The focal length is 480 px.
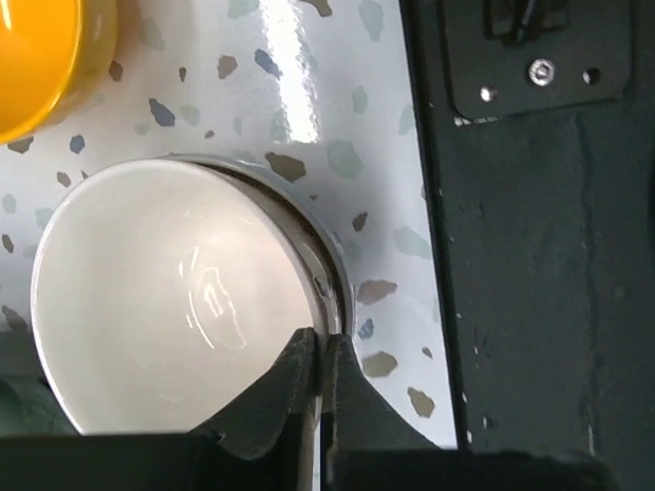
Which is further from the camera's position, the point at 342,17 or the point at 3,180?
the point at 3,180

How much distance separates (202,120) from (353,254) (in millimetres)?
96

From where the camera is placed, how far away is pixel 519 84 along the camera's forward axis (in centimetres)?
19.1

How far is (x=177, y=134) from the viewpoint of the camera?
23.4 cm

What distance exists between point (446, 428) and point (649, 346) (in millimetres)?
107

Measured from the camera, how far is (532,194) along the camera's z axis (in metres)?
0.207

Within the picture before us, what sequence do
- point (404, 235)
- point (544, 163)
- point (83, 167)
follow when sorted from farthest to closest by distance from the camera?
point (83, 167)
point (404, 235)
point (544, 163)

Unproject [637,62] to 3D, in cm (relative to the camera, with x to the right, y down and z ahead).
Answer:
(12.4, -7.3, 18.5)

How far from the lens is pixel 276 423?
0.078 m

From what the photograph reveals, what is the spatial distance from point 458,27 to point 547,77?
4.1cm

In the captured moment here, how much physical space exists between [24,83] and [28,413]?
14.7cm

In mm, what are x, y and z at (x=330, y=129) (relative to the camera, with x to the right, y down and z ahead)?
(2, -53, 220)

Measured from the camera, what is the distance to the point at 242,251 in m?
0.175

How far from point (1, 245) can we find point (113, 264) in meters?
0.141

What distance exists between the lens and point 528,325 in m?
0.222

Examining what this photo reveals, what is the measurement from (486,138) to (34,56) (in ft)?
0.645

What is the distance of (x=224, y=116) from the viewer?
0.228 m

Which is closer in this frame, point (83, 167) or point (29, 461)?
point (29, 461)

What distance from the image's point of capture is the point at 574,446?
23.2 cm

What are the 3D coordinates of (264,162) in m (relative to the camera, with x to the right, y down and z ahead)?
(-0.030, -0.039, 0.230)

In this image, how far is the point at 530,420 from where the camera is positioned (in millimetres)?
234

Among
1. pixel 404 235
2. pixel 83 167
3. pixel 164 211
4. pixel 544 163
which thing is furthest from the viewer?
pixel 83 167

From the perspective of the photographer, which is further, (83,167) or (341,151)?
(83,167)
